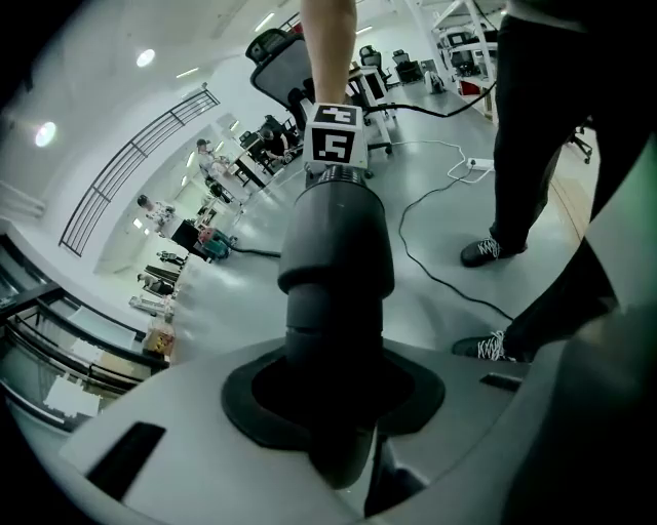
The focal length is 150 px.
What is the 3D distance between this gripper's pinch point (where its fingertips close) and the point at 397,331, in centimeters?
56.9

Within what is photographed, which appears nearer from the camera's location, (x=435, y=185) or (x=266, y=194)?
(x=435, y=185)

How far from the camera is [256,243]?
64.08 inches

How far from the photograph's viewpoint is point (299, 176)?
200.5 cm

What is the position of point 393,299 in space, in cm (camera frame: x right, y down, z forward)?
(28.2, 17.6, 62.8)

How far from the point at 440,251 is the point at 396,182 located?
611 millimetres

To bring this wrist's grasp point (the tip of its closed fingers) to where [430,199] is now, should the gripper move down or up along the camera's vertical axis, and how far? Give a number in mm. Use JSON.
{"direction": "up", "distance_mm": 392}

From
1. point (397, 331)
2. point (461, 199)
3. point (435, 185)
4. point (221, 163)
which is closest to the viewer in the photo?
point (397, 331)

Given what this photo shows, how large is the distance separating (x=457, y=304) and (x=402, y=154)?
3.986ft

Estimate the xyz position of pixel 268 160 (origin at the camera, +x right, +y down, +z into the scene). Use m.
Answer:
(-1.580, -2.628, 3.570)

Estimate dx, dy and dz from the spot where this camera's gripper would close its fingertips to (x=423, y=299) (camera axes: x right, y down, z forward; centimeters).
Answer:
(37.8, 11.2, 45.2)

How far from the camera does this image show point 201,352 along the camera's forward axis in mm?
1241

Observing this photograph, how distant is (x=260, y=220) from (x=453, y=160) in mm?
2082

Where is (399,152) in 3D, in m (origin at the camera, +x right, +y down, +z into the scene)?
(0.617, -0.924, 1.113)

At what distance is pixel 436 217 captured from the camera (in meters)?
0.690

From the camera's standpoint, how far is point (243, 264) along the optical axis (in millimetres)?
1555

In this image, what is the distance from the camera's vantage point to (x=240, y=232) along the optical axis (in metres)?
2.160

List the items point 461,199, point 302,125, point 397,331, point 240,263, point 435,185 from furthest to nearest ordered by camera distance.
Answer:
1. point 240,263
2. point 302,125
3. point 435,185
4. point 461,199
5. point 397,331

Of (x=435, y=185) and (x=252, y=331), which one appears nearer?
(x=435, y=185)

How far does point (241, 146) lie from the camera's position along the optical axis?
11.080ft

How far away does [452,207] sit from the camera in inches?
26.01

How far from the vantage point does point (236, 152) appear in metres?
4.243

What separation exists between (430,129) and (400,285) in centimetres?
159.3

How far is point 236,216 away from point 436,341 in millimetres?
3533

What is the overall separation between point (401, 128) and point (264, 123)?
4.064 m

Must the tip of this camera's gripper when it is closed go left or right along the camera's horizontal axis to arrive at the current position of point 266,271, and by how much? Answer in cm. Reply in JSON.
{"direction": "left", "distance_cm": 52.1}

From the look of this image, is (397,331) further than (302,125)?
No
